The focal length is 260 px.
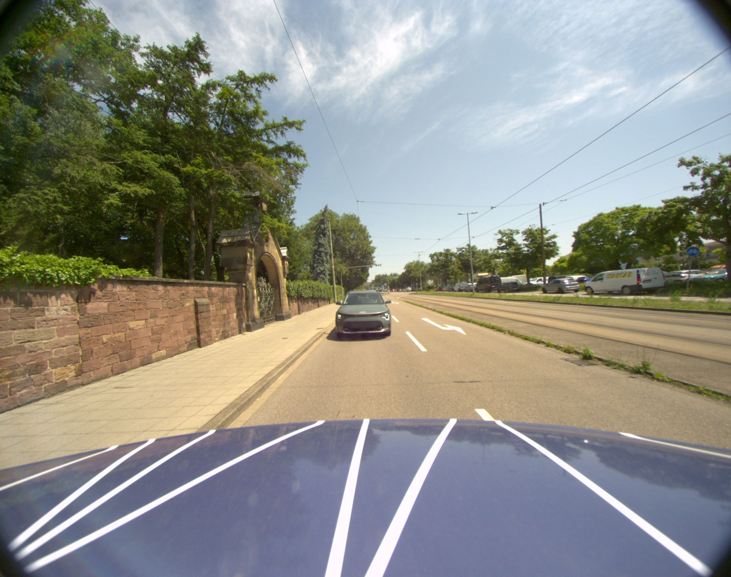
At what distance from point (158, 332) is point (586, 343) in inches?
424

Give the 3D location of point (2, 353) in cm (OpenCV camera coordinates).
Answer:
(-493, 84, 348)

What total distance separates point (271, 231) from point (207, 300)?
317 centimetres

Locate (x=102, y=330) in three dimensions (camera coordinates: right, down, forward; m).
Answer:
(-4.91, 0.73, 4.76)

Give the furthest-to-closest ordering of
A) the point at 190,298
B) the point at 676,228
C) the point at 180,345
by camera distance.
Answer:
the point at 676,228
the point at 190,298
the point at 180,345

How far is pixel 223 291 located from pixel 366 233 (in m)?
44.1

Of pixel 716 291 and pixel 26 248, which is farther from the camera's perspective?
pixel 26 248

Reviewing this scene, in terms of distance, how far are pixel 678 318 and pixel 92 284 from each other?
16551 millimetres

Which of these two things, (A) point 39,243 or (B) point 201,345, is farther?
(A) point 39,243

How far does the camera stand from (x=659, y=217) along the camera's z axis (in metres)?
17.9

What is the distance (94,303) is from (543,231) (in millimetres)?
39537

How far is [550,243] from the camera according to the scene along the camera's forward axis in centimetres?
3310

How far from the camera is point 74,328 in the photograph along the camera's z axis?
4.36 meters

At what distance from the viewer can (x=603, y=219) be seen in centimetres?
4691

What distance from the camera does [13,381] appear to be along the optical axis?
3559mm

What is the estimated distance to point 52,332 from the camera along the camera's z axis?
4.04m

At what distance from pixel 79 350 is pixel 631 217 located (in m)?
66.4

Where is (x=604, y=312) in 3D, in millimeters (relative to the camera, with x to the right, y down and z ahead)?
(10817, 974, 11672)

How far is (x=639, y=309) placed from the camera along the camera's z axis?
10826 millimetres

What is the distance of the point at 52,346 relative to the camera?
4036 millimetres

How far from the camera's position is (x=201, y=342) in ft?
24.1

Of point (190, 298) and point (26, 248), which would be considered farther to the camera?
point (26, 248)

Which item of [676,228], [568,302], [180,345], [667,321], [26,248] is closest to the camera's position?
[180,345]
